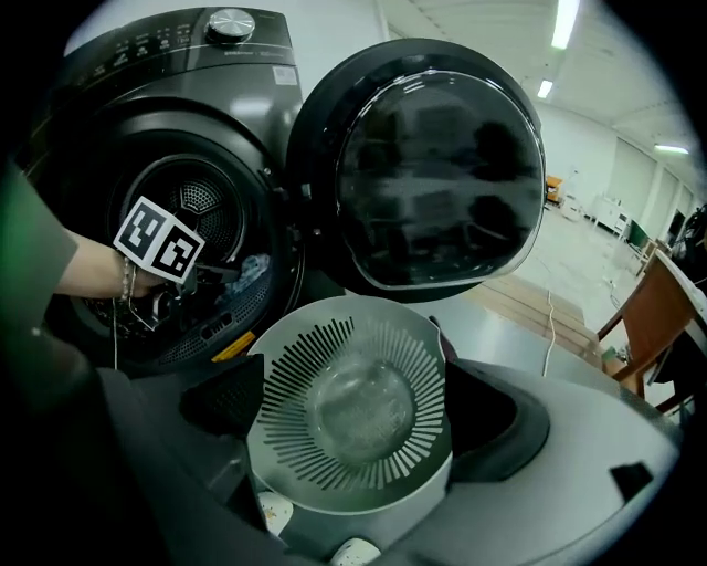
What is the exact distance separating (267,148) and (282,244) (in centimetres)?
16.0

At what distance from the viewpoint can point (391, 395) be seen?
412 mm

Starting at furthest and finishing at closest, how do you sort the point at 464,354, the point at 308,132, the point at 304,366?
1. the point at 464,354
2. the point at 304,366
3. the point at 308,132

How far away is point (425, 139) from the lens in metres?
0.151

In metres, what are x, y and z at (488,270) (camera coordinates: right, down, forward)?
(0.251, -0.018, 0.257)

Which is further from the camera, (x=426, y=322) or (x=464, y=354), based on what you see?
(x=464, y=354)

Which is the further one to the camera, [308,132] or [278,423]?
[278,423]

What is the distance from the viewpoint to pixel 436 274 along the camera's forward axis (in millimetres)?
257

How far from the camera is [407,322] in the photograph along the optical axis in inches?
11.83

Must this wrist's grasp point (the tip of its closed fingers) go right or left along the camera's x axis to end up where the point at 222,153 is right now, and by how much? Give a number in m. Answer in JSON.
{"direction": "left", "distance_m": 0.167}

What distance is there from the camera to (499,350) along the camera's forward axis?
432mm

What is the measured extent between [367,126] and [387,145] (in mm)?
30

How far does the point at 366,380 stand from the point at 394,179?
1.658 ft

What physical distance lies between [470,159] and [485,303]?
783 millimetres

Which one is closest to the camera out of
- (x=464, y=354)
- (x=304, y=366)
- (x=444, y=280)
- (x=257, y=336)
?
(x=444, y=280)

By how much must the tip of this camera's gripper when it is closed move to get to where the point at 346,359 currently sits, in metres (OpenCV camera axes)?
(-0.013, 0.189, 0.370)

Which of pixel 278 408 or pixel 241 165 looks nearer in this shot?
pixel 241 165

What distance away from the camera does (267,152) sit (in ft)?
0.631

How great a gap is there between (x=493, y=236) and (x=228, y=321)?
0.523m

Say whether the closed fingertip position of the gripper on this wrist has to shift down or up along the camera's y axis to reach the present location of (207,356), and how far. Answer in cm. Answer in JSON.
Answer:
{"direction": "down", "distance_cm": 9.7}

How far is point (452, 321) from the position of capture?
565 mm

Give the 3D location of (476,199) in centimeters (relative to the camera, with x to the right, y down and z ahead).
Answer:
(18.5, -12.1, 20.1)

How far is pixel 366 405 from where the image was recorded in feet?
1.336

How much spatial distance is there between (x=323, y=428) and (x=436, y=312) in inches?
21.82

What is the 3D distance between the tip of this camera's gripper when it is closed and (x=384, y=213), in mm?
179

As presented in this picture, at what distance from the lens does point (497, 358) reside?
41.6 cm

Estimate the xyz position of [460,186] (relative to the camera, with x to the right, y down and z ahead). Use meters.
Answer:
(0.149, -0.131, 0.190)
